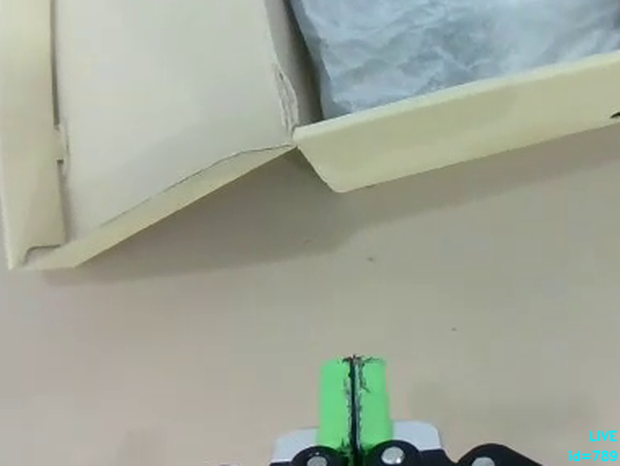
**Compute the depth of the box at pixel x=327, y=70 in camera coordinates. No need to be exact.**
29 centimetres

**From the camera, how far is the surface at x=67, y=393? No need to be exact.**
36 centimetres

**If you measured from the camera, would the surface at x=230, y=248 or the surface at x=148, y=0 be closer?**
the surface at x=148, y=0

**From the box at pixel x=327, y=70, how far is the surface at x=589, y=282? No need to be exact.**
19 centimetres

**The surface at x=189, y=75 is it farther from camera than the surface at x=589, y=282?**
nope

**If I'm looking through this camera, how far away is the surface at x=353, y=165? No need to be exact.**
28 centimetres

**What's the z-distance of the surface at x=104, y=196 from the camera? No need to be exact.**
33 centimetres

